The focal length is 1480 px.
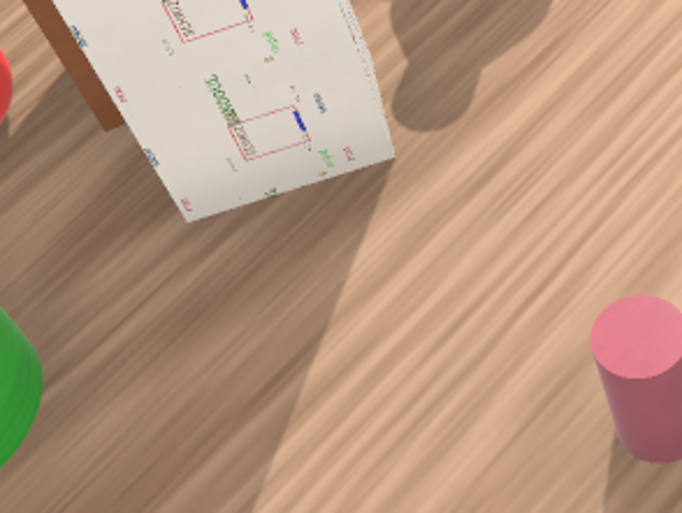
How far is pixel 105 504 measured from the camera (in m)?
0.560

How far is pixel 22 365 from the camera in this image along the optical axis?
585mm

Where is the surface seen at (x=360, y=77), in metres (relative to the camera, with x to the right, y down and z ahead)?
(0.008, -0.070, 0.577)

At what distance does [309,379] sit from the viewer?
566 millimetres

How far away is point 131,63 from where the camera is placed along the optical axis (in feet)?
1.814

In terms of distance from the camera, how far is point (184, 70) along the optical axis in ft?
1.837

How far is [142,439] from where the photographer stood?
572 mm

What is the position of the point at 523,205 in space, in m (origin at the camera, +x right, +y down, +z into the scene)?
(0.072, -0.020, 0.584)

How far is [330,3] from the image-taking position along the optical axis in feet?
1.787

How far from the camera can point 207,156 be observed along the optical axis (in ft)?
1.964

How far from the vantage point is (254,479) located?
547mm
